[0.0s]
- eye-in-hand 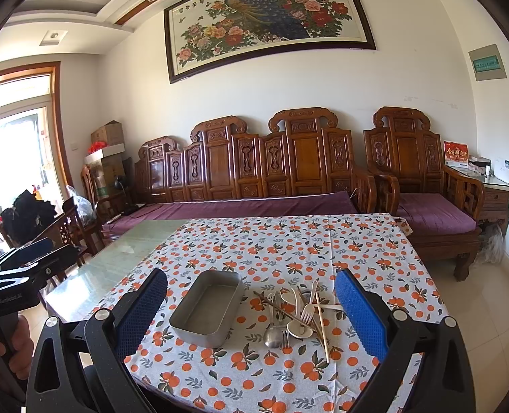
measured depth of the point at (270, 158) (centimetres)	155
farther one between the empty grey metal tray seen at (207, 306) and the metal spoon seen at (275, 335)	empty grey metal tray
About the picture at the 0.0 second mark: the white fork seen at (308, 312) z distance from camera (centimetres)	39
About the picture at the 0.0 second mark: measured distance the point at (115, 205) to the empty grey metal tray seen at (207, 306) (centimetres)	181
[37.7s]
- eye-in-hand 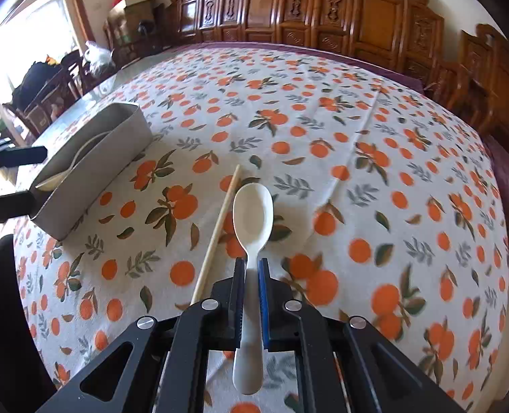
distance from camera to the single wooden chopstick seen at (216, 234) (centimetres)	17
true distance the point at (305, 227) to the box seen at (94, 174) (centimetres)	24
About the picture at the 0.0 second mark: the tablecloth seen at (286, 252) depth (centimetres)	66
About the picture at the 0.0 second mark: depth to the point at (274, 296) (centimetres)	49
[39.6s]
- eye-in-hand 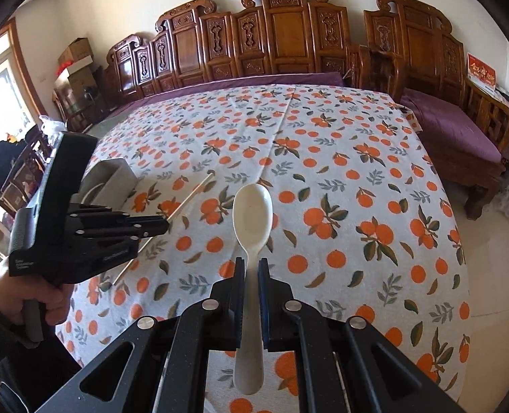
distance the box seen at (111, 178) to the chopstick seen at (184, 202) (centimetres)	14
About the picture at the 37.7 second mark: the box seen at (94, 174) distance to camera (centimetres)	19
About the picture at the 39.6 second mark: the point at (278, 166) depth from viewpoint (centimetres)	31
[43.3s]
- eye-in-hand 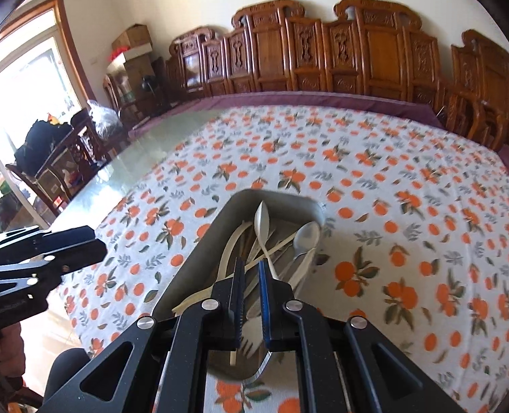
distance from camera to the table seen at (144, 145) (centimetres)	68
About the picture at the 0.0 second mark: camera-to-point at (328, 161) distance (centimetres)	142
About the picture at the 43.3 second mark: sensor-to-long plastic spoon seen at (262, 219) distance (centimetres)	25
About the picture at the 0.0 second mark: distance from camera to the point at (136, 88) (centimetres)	171
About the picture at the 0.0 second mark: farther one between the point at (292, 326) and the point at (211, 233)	point at (211, 233)
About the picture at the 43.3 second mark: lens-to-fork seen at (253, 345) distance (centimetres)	17
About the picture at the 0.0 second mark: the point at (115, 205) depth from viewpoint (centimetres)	174
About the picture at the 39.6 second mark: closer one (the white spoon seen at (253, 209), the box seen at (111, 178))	white spoon
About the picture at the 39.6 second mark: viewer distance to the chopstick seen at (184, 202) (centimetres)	29
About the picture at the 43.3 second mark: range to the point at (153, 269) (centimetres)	27
